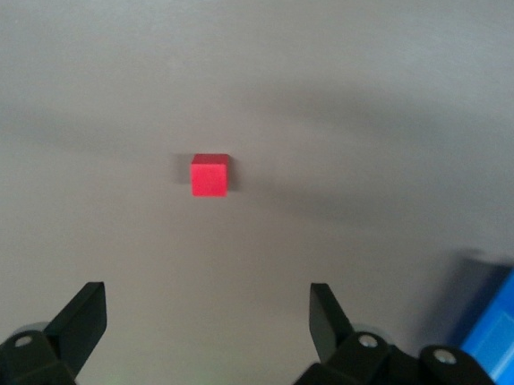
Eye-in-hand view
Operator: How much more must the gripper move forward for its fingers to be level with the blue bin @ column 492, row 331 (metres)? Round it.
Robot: 0.19 m
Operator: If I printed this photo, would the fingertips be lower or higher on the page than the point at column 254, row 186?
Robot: Lower
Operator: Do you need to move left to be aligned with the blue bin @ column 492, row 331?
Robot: Nope
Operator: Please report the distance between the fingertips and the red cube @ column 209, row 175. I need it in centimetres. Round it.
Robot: 18 cm
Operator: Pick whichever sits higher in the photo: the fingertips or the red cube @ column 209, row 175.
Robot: The red cube @ column 209, row 175
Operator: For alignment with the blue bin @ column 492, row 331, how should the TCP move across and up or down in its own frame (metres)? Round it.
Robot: 0.29 m to the right and 0.12 m down
